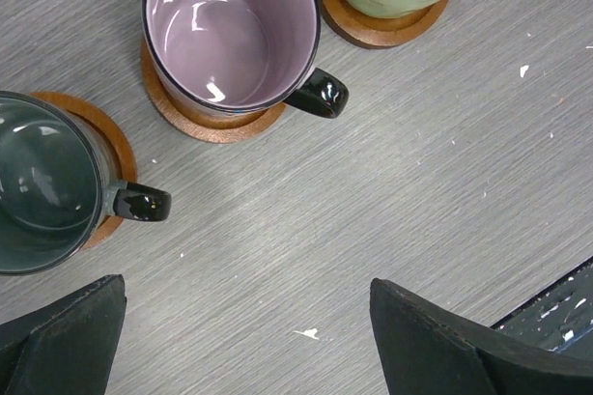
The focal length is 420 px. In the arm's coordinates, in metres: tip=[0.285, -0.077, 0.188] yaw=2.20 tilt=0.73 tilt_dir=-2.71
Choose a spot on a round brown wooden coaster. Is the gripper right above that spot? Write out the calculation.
Round brown wooden coaster: at (371, 33)
Spot straight below the gripper: (209, 222)
Error right in the picture ~ 0.118 m
Error up in the picture ~ 0.138 m
Picture right, in the arm's axes = (cos(yaw), sin(yaw)) = (cos(2.20), sin(2.20)) = (-0.589, 0.808)
Picture up, in the arm's axes = (-sin(yaw), cos(yaw)) = (-0.808, -0.589)
Move = error right * picture right + error up * picture up = 0.118 * (-0.589, 0.808) + 0.138 * (-0.808, -0.589) = (-0.181, 0.014) m
New position = tip + move = (0.285, -0.077) + (-0.181, 0.014) = (0.104, -0.063) m
Distance to move = sqrt((-0.181)**2 + 0.014**2) = 0.182 m
Lined up (within 0.02 m)? 0.182 >= 0.02, so no
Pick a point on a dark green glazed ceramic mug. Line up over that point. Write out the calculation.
Dark green glazed ceramic mug: at (13, 185)
Spot straight below the gripper: (209, 222)
Error right in the picture ~ -0.131 m
Error up in the picture ~ 0.030 m
Picture right, in the arm's axes = (cos(yaw), sin(yaw)) = (cos(2.20), sin(2.20)) = (-0.589, 0.808)
Picture up, in the arm's axes = (-sin(yaw), cos(yaw)) = (-0.808, -0.589)
Move = error right * picture right + error up * picture up = -0.131 * (-0.589, 0.808) + 0.030 * (-0.808, -0.589) = (0.053, -0.124) m
New position = tip + move = (0.285, -0.077) + (0.053, -0.124) = (0.338, -0.201) m
Distance to move = sqrt(0.053**2 + (-0.124)**2) = 0.135 m
Lined up before the move (within 0.02 m)? 0.135 >= 0.02, so no
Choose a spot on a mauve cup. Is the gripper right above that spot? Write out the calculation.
Mauve cup: at (231, 47)
Spot straight below the gripper: (209, 222)
Error right in the picture ~ 0.016 m
Error up in the picture ~ 0.123 m
Picture right, in the arm's axes = (cos(yaw), sin(yaw)) = (cos(2.20), sin(2.20)) = (-0.589, 0.808)
Picture up, in the arm's axes = (-sin(yaw), cos(yaw)) = (-0.808, -0.589)
Move = error right * picture right + error up * picture up = 0.016 * (-0.589, 0.808) + 0.123 * (-0.808, -0.589) = (-0.109, -0.060) m
New position = tip + move = (0.285, -0.077) + (-0.109, -0.060) = (0.176, -0.137) m
Distance to move = sqrt((-0.109)**2 + (-0.060)**2) = 0.124 m
Lined up (within 0.02 m)? 0.124 >= 0.02, so no
